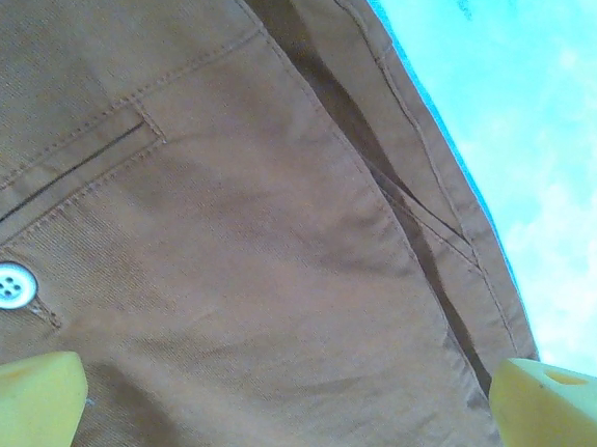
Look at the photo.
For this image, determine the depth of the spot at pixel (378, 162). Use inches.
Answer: 6.9 inches
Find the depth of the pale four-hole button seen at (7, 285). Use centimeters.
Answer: 14.1 centimeters
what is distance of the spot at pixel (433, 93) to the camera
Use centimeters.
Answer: 17.4 centimeters
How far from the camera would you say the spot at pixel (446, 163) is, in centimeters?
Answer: 18.2 centimeters
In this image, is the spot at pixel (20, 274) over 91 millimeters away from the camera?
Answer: Yes
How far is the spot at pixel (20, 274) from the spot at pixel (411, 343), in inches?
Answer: 6.7 inches
